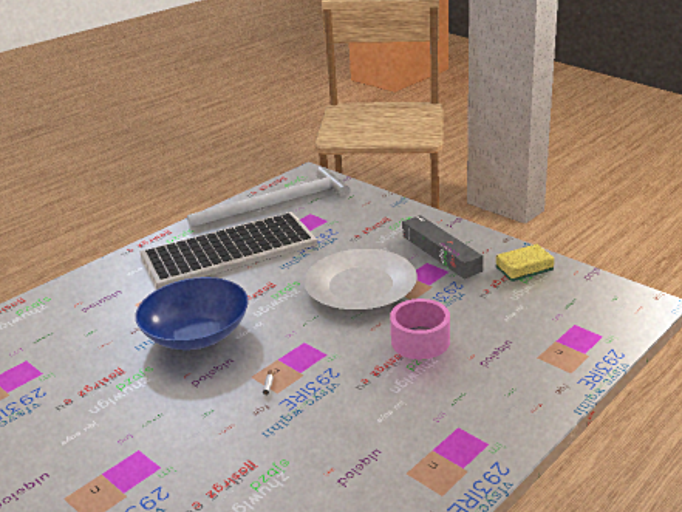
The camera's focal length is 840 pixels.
Which sits closer to the camera, the plate @ <361, 279> or pixel <351, 494>, in this frame?
Answer:
pixel <351, 494>
From the camera's point of view, is pixel <167, 491> or the bowl @ <192, 313> farther away?
Answer:
bowl @ <192, 313>
please estimate depth for the keyboard @ <226, 249>
Measure in m.
Answer:
1.55
Tell me the distance from the viewpoint to pixel <141, 319>. Measure in m.
Answer:
1.33
depth of pixel <184, 245>
Measure in m.
Answer:
1.57
I want to know how far pixel <180, 235> is from the camera. Measure in m.
Answer:
1.64
Say how far the keyboard @ <226, 249> is from pixel <351, 494>. Measure in m.
Answer:
0.63
Camera-to-pixel <215, 313> range (m)?
Answer:
1.39
